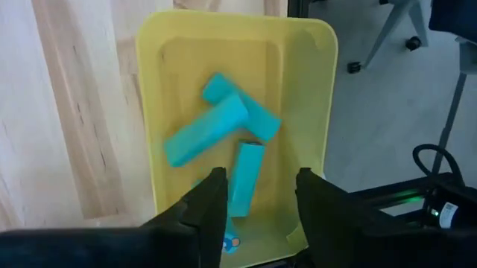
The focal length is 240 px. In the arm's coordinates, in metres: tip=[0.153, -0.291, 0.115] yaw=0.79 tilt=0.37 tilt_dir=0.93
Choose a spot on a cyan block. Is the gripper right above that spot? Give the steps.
Cyan block: at (224, 118)
Going straight down, the gripper lands at: (213, 129)
Offset right in the image ≈ 0.009 m
Offset up in the image ≈ 0.008 m
Image right, in the arm's axes = (cos(yaw), sin(yaw)) = (cos(0.79), sin(0.79)) = (0.704, 0.710)
Image up, in the arm's axes = (-sin(yaw), cos(yaw)) = (-0.710, 0.704)
Move = offset right * image right + offset up * image up = 0.009 * (0.704, 0.710) + 0.008 * (-0.710, 0.704) = (0.001, 0.012) m
Target = tip + move = (0.153, -0.291) + (0.001, 0.012) = (0.154, -0.279) m
Length of the move = sqrt(0.001^2 + 0.012^2) = 0.012 m
Lined up (within 0.02 m)? 0.012 < 0.02, so yes
